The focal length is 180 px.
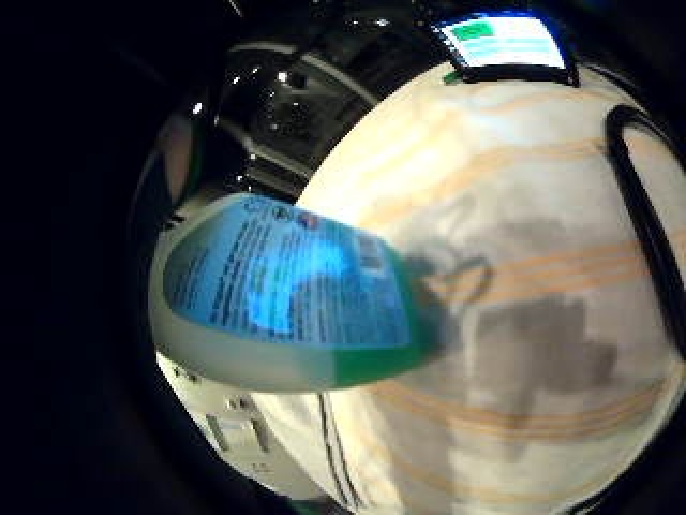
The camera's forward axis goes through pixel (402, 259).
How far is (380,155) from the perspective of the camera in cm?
18.6

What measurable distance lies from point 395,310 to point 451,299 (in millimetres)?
31

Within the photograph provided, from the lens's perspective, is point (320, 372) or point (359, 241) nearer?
point (320, 372)

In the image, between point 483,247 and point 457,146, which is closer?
point 483,247

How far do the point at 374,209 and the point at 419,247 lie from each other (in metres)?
0.072

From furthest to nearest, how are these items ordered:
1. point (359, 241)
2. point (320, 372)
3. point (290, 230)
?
point (359, 241)
point (290, 230)
point (320, 372)

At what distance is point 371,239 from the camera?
106mm

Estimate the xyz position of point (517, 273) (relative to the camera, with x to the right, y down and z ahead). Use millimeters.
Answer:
(53, 6, 69)

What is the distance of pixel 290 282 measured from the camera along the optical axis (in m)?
0.050

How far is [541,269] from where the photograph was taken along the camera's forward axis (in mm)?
62

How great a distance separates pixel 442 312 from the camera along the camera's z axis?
9.0cm

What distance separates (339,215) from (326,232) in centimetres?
13.9

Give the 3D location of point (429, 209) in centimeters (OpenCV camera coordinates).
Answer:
(1.9, -3.4, 11.4)

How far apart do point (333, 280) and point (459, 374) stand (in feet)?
0.247

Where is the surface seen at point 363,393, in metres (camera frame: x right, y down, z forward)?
(-0.031, 0.108, 0.112)

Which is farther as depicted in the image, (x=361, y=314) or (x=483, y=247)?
(x=483, y=247)

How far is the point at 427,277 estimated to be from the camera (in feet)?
0.334

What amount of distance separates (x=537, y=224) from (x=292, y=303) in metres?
0.105

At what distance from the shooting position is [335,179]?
0.274m

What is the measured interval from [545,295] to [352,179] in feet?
0.785

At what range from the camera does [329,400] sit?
0.136m

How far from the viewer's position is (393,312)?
2.98 inches

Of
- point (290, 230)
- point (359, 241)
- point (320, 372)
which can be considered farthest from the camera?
point (359, 241)
